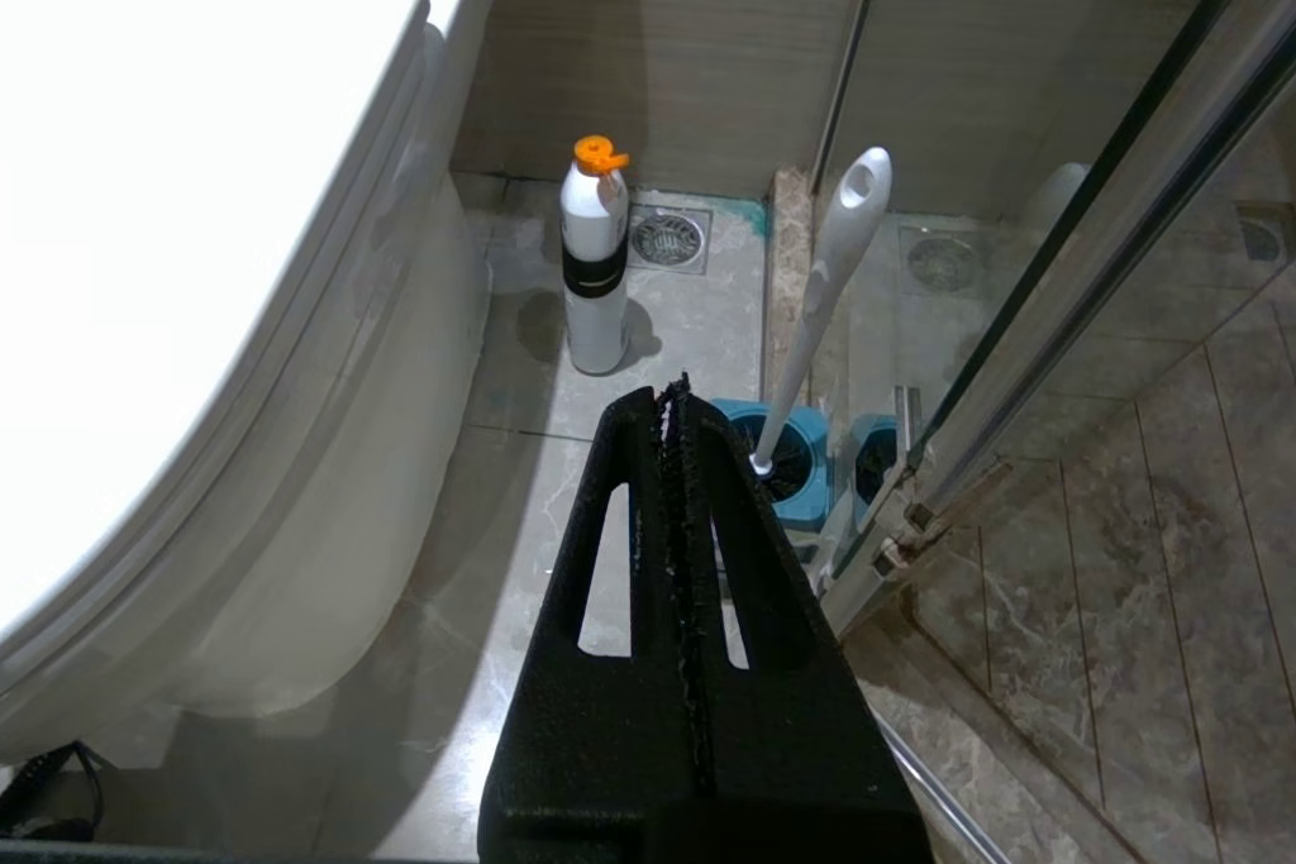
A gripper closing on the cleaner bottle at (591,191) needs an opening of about 0.053 m.
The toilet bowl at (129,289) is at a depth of 0.346 m.
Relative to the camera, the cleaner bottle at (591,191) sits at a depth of 0.649 m.
